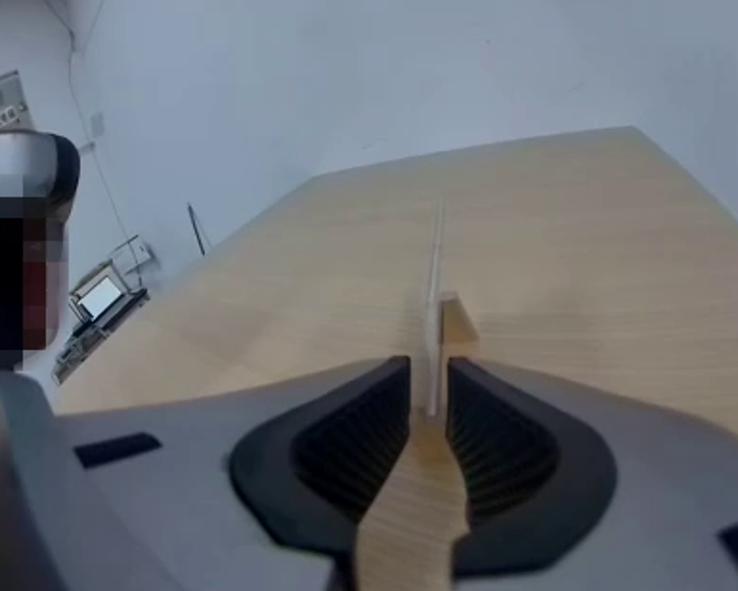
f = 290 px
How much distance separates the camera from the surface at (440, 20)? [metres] around 0.457 metres
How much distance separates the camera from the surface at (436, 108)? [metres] around 0.618 metres
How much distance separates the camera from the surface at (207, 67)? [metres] around 0.825 metres
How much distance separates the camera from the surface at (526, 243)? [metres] around 0.304 metres
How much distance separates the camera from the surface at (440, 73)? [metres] around 0.551 metres
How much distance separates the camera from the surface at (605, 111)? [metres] around 0.429 metres
